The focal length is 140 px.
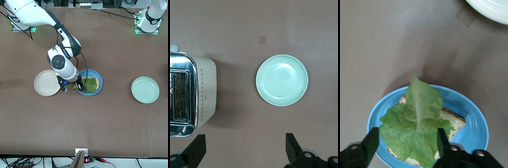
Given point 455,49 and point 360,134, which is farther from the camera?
point 360,134

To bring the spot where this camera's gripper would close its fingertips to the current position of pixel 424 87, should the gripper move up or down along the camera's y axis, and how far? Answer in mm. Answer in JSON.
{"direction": "up", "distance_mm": 57}

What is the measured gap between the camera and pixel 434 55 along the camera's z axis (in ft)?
0.659

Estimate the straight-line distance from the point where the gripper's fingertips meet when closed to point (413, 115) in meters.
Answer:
0.022

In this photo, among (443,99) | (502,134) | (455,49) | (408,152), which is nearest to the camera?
(408,152)

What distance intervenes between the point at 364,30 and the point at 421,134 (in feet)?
0.541

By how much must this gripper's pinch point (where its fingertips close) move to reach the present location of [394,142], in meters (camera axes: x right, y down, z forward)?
(-0.021, 0.016, 0.013)

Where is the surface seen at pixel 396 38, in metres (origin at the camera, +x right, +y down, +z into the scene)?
(-0.039, -0.066, 0.195)

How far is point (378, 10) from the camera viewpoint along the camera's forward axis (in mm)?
183

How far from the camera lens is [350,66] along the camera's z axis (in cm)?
21.7

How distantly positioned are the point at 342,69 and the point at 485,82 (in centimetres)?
23.1

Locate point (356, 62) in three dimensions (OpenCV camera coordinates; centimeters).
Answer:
(-10.9, -3.5, 21.3)

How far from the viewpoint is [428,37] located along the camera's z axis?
0.192 metres

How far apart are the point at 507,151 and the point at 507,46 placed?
19.4 centimetres

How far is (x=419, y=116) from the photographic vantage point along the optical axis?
161 mm

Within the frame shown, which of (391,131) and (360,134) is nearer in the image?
(391,131)

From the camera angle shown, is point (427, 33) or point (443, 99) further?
point (443, 99)

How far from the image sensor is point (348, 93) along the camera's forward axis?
9.28 inches

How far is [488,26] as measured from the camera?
0.590ft

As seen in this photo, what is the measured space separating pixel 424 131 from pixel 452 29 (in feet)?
0.453

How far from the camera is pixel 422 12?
7.09 inches

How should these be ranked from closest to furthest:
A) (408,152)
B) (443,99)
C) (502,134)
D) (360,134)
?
(408,152) → (443,99) → (502,134) → (360,134)

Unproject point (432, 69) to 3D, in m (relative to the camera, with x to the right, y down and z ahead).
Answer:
(0.012, -0.022, 0.209)

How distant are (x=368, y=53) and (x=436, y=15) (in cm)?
11.4

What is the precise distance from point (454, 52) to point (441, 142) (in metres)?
0.125

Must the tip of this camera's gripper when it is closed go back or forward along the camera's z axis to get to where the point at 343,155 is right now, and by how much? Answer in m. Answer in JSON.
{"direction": "back", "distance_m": 0.058}

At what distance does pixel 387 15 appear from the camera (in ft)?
0.605
